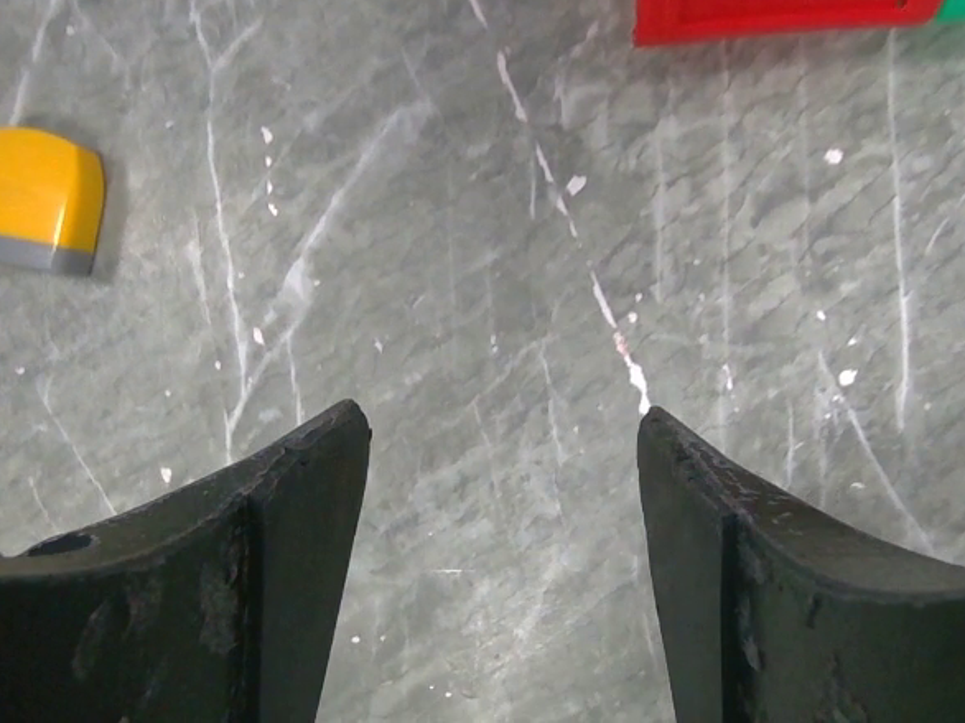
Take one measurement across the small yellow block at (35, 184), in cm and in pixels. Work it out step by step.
Actual size ≈ 5.1 cm
Edge pixels: (19, 264), (46, 132)
Size in the image = √((46 − 19)² + (264 − 132)²) = 135 px
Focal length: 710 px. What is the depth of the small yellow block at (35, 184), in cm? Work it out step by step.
Distance = focal length × actual size / size in the image = 710 × 5.1 / 135 = 26.8 cm
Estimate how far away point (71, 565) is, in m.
0.063
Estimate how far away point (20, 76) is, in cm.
28.6
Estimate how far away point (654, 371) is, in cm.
29.9
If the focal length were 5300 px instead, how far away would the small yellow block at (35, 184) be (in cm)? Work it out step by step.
Distance = focal length × actual size / size in the image = 5300 × 5.1 / 135 = 200.2 cm
